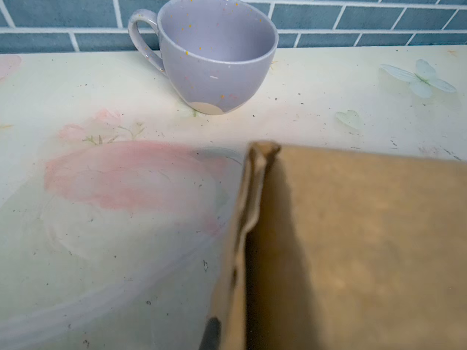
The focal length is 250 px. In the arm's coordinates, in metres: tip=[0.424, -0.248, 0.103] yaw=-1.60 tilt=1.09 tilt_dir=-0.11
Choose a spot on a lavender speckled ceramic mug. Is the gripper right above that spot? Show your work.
Lavender speckled ceramic mug: at (217, 37)
Spot straight below the gripper: (199, 348)
Offset right in the picture ≈ 0.002 m
Offset up in the picture ≈ 0.291 m
Picture right, in the arm's axes = (cos(yaw), sin(yaw)) = (cos(-1.60), sin(-1.60)) = (-0.029, -1.000)
Picture up, in the arm's axes = (-sin(yaw), cos(yaw)) = (1.000, -0.029)
Move = offset right × picture right + offset up × picture up = 0.002 × (-0.029, -1.000) + 0.291 × (1.000, -0.029) = (0.291, -0.010) m
New position = tip + move = (0.424, -0.248) + (0.291, -0.010) = (0.715, -0.258) m
Length of the move = √(0.291² + (-0.010)²) = 0.291 m
Lined up (within 0.02 m)? 0.291 ≥ 0.02, so no
